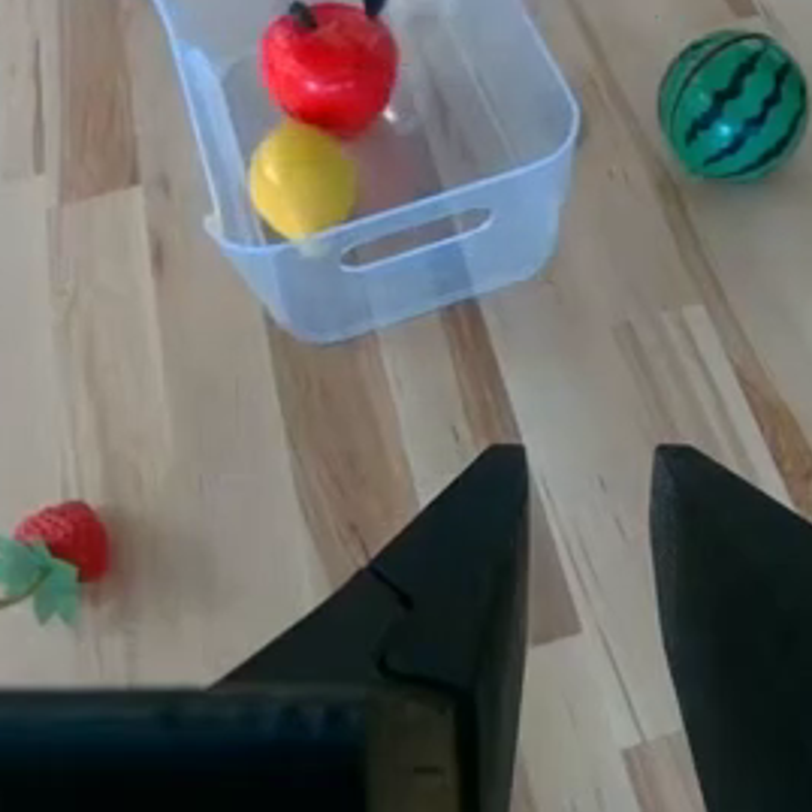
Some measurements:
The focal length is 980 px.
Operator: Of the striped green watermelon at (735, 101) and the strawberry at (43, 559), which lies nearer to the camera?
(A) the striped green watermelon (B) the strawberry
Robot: B
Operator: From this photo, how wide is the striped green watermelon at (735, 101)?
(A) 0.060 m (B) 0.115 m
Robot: A
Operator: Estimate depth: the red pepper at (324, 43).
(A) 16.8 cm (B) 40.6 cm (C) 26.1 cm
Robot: B
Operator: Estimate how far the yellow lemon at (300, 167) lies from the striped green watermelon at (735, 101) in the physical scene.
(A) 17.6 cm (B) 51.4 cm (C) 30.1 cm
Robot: A
